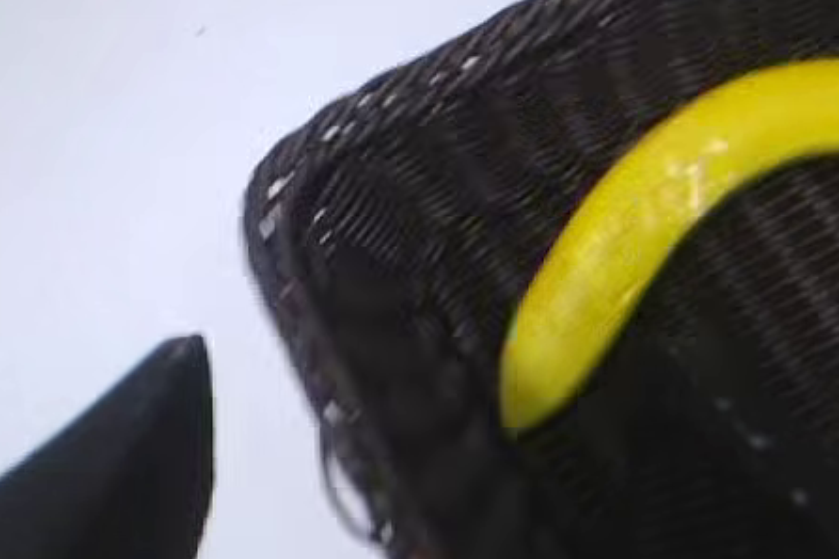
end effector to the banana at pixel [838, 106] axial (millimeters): 198
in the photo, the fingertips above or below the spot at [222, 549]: above
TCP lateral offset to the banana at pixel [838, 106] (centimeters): 14 right
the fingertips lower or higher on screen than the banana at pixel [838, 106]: lower
